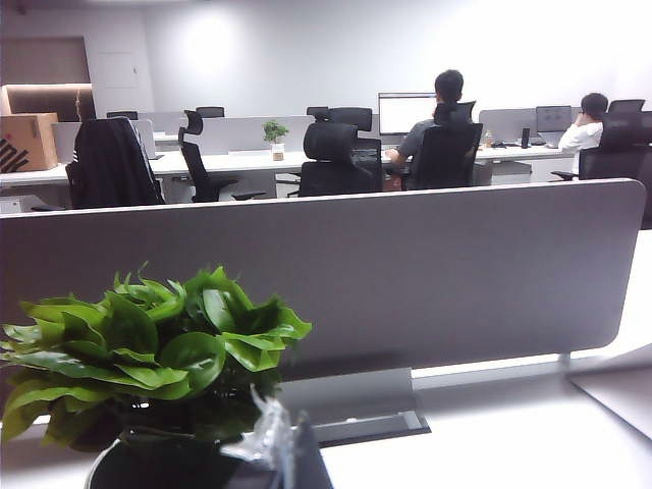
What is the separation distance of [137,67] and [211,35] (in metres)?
0.92

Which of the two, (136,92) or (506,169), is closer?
(506,169)

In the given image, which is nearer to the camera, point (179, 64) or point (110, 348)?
point (110, 348)

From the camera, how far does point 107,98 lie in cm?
527.6

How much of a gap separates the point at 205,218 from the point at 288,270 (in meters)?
0.15

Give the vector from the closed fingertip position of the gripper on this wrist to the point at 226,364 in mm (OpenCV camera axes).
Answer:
(-81, 61, 290)

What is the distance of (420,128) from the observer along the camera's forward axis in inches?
150.78

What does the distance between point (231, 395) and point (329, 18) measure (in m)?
5.38

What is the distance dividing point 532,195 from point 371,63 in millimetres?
4863

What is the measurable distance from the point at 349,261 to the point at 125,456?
0.40m

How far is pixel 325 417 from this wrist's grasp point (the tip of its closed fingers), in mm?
695

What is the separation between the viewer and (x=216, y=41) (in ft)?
16.94

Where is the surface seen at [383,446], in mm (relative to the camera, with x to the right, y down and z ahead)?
(71, 294, 680)

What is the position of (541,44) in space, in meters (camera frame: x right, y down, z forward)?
(2.275, -2.218, 5.117)

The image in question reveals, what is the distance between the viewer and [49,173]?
12.215 feet

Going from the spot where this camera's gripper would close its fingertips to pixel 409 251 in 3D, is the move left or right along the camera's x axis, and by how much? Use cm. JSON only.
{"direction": "right", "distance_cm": 12.9}

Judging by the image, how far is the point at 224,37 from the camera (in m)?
5.15

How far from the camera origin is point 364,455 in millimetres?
663

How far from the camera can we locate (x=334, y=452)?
673 millimetres

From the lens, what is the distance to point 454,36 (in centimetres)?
511.4

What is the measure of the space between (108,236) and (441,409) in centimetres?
57.8

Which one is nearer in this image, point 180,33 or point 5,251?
point 5,251

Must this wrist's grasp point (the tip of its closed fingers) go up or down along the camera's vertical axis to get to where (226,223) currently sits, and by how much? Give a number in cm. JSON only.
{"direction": "up", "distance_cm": 7.1}

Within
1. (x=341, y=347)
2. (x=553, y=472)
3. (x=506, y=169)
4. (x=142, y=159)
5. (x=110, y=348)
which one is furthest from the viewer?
(x=506, y=169)

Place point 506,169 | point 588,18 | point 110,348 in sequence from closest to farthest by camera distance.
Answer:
point 110,348 < point 506,169 < point 588,18

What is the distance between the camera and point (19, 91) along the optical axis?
5075 millimetres

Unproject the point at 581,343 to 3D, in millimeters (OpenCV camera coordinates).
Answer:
(458, 183, 865)
